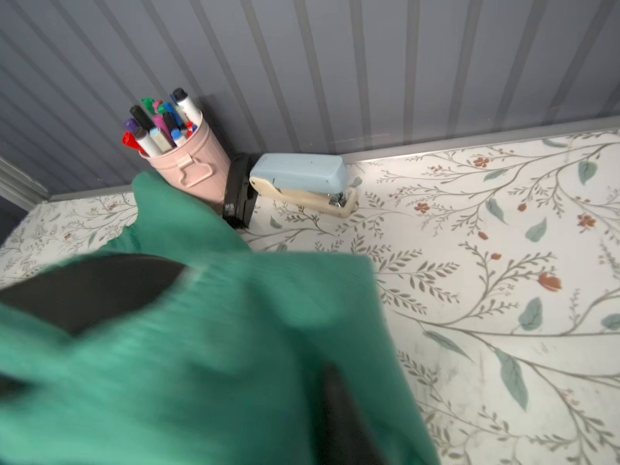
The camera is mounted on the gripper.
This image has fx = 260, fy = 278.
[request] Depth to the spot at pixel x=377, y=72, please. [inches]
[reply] 12.5 inches
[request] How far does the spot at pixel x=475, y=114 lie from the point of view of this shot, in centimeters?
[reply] 34.4 centimeters
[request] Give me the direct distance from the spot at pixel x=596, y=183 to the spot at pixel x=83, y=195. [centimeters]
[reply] 81.4 centimeters
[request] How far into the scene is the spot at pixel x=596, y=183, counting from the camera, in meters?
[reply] 0.270 meters
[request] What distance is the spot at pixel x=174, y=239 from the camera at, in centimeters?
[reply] 35.5 centimeters
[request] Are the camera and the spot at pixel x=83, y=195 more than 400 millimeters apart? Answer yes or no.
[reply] Yes
